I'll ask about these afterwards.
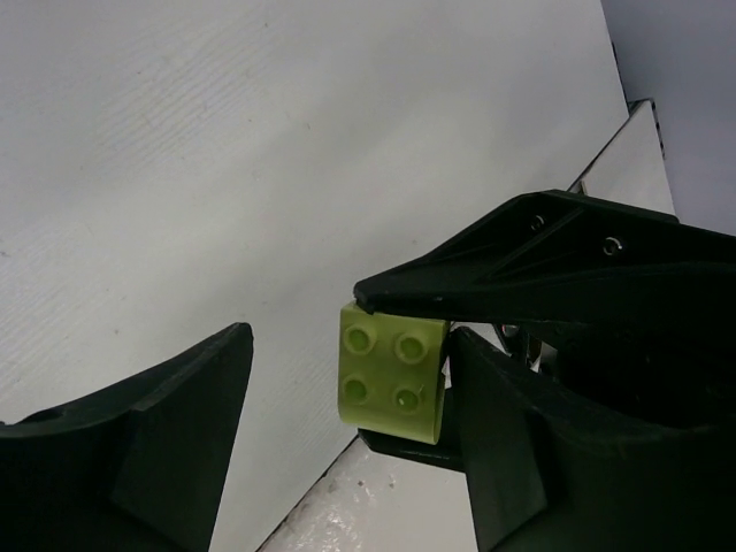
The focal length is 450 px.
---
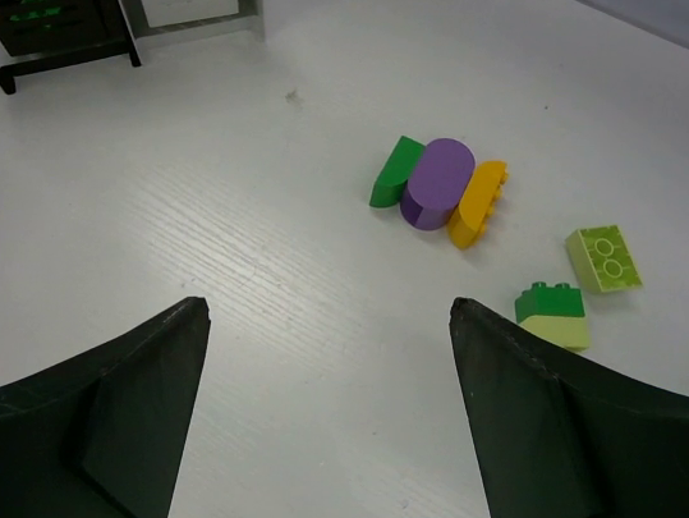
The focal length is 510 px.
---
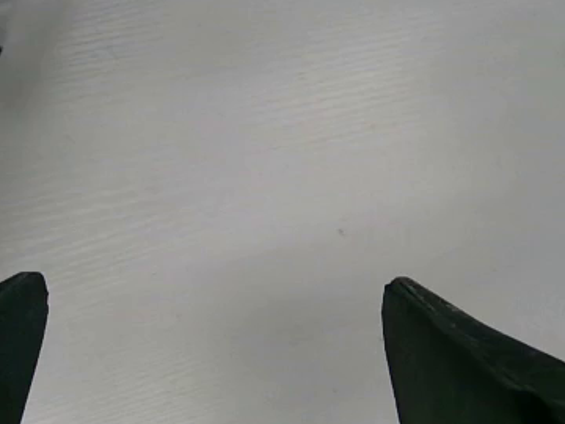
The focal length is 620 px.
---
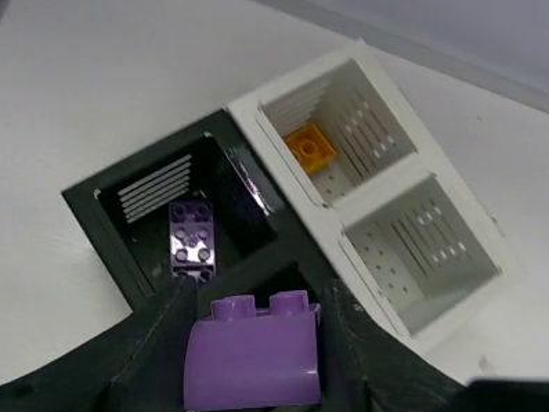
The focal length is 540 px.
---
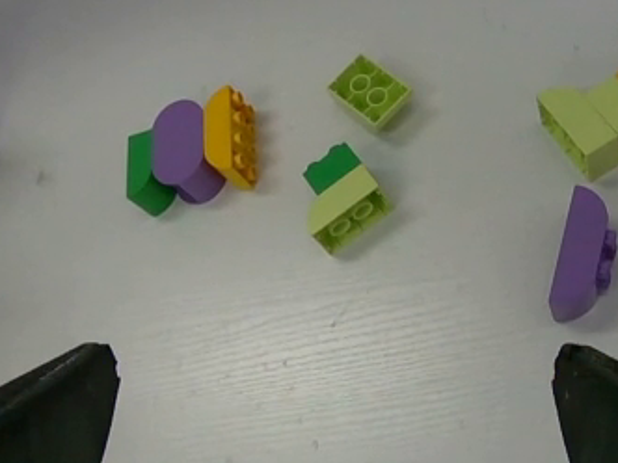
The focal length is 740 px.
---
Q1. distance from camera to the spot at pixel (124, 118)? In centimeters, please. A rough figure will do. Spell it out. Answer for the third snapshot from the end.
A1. thirty-one centimetres

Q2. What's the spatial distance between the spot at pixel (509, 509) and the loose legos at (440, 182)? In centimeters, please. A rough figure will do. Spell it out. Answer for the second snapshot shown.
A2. twenty-seven centimetres

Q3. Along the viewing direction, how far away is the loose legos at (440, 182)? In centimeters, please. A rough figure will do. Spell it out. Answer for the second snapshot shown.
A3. thirty-five centimetres

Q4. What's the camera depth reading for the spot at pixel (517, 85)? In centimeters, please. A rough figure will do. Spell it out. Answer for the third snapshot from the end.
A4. thirty-six centimetres

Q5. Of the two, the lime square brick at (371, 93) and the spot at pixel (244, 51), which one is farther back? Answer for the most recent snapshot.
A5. the spot at pixel (244, 51)

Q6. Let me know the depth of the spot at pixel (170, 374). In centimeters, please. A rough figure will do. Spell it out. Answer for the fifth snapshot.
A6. forty-four centimetres

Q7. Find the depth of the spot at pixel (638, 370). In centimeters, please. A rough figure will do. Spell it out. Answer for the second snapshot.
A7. thirty-four centimetres

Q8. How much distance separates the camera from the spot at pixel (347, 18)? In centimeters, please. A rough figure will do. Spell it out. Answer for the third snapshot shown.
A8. thirty-three centimetres

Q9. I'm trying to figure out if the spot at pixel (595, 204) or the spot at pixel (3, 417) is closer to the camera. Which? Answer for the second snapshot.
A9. the spot at pixel (3, 417)

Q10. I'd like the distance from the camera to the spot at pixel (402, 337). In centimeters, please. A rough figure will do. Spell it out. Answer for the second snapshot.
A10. thirty-four centimetres

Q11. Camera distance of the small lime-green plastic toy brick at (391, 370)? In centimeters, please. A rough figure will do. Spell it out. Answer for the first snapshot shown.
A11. thirteen centimetres

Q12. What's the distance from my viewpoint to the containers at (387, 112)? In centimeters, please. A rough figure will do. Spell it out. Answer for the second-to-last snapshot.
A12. thirty-five centimetres

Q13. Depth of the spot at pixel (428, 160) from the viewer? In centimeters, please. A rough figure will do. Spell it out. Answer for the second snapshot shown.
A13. thirty-five centimetres

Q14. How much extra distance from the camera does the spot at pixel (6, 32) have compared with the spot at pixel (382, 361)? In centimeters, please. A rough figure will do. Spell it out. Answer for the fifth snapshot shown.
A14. twenty-five centimetres

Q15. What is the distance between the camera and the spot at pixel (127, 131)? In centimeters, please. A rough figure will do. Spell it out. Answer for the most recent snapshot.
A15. fifty-four centimetres

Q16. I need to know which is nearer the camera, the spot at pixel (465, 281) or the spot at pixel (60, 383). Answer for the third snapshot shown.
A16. the spot at pixel (60, 383)

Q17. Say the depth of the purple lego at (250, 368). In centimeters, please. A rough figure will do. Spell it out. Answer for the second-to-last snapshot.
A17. twelve centimetres

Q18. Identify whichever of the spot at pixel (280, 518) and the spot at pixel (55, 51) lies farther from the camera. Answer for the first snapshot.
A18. the spot at pixel (280, 518)

